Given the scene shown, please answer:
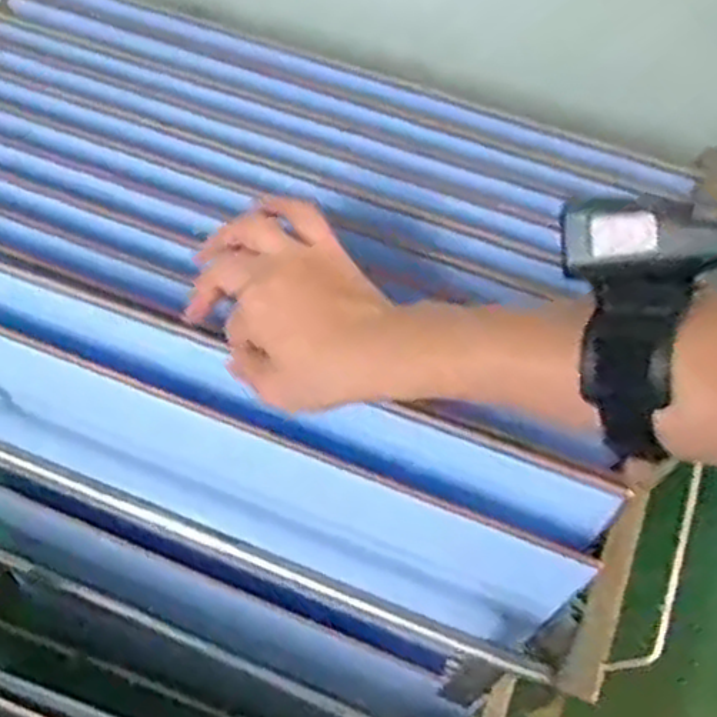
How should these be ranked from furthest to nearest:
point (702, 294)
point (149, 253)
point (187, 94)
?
point (187, 94), point (149, 253), point (702, 294)

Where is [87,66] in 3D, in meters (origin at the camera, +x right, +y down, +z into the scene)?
(-0.199, -0.214, 0.688)

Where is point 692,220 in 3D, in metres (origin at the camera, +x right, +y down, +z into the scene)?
(0.132, -0.055, 0.403)

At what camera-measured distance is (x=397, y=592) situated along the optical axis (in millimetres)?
670

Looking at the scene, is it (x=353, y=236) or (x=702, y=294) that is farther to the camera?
(x=353, y=236)

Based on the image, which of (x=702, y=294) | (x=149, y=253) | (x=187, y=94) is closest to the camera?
(x=702, y=294)

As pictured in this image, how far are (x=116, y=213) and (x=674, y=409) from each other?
38.4 cm

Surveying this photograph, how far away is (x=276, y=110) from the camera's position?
2.196ft

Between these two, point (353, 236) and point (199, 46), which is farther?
point (199, 46)

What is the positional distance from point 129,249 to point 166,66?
0.528 ft

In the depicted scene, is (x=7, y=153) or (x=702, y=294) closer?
(x=702, y=294)

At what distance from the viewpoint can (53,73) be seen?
683 mm

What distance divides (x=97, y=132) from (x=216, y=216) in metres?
0.118

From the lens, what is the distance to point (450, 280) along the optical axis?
61.2 cm

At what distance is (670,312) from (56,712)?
59.5cm

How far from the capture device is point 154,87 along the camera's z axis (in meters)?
0.682

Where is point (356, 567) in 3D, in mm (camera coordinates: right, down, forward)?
(-4, 145, 671)

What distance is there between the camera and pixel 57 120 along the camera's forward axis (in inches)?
26.20

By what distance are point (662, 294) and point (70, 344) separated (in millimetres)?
356

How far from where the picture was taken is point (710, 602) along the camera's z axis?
1317mm

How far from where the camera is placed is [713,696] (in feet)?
4.329

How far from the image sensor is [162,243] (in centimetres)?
61.1

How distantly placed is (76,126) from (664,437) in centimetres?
45.3
